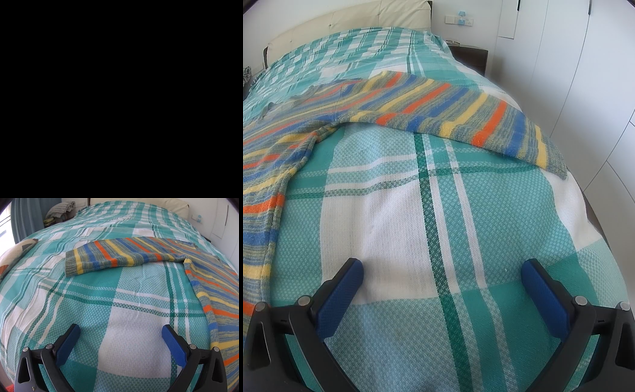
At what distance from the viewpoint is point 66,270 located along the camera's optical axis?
13.8cm

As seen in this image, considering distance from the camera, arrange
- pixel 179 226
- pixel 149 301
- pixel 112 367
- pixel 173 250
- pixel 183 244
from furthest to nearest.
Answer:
pixel 179 226 → pixel 183 244 → pixel 173 250 → pixel 149 301 → pixel 112 367

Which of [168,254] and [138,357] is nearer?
[138,357]

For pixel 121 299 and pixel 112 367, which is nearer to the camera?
pixel 112 367

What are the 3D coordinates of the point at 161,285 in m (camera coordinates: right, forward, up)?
(0.060, 0.131, 0.013)

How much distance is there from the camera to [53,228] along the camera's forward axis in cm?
61.2

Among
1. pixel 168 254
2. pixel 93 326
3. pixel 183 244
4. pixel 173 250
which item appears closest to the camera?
pixel 93 326

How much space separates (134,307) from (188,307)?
0.074 metres

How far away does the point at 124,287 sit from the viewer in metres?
0.128

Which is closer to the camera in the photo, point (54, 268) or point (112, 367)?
point (112, 367)

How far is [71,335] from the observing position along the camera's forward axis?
78 mm

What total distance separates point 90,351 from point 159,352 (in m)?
0.064

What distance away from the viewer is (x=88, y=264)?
144 mm

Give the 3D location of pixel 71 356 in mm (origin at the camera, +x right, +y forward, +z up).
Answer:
(-46, 72, -59)

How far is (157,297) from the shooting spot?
11.7cm

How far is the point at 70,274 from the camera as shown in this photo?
13.9 centimetres

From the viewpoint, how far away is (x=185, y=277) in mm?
147

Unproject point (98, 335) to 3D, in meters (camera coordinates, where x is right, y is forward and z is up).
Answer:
(-0.020, 0.088, -0.039)

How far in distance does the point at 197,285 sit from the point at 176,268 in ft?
0.177

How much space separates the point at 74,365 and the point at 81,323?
4.5 centimetres

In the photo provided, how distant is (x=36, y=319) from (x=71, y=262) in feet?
0.354

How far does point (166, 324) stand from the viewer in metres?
0.094

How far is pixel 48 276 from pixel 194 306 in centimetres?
23.8
